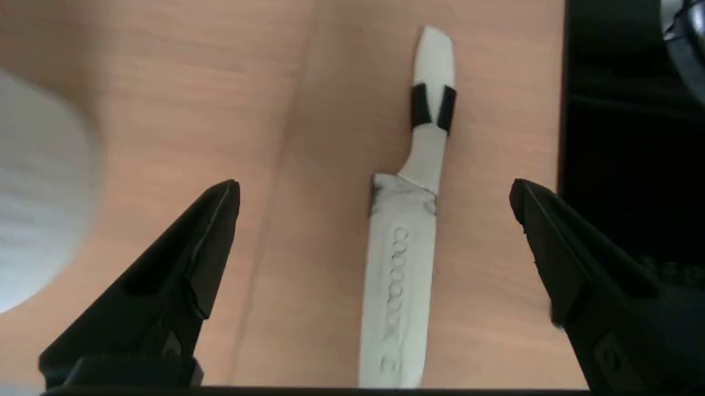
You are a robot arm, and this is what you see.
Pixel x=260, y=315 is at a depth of 236 mm.
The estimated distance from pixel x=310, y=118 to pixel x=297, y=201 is 62 mm.
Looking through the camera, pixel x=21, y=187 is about 201 mm away.
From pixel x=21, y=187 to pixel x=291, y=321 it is 173 mm.
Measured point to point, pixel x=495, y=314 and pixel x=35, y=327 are 297 mm apart.
